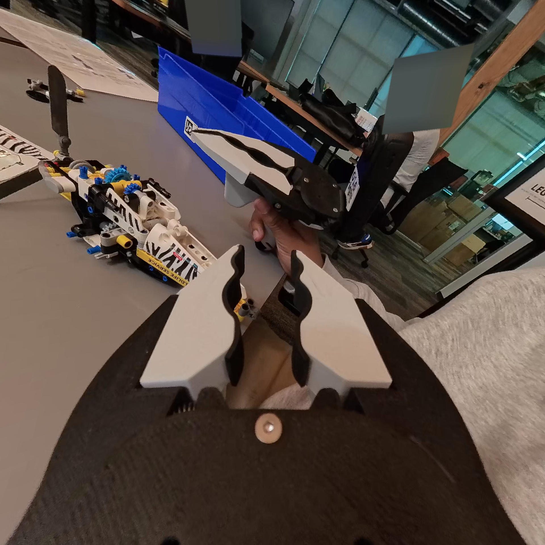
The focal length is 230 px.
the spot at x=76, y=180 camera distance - 17.8 centimetres
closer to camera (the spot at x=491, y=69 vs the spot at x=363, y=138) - the spot at x=363, y=138
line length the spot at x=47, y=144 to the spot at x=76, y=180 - 14.6 centimetres
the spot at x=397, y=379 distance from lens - 6.4 centimetres
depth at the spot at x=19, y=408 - 11.7 centimetres
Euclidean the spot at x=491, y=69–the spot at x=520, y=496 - 292.2 centimetres
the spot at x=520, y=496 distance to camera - 12.9 centimetres
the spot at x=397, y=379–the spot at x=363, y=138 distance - 164.1 centimetres
